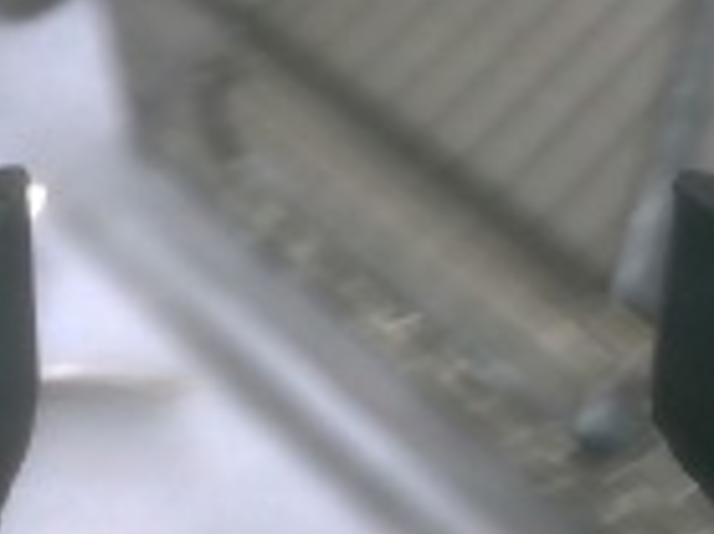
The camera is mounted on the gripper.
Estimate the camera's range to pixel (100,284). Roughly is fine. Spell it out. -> Twenty-two centimetres.
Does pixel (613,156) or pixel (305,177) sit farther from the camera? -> Pixel (613,156).
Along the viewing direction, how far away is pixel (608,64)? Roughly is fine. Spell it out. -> Twenty-five centimetres.
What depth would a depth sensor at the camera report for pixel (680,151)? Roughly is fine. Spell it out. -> Twenty-four centimetres.
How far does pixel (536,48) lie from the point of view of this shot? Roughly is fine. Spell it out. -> Twenty-five centimetres.
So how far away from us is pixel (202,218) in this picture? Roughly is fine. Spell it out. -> Twenty-two centimetres.
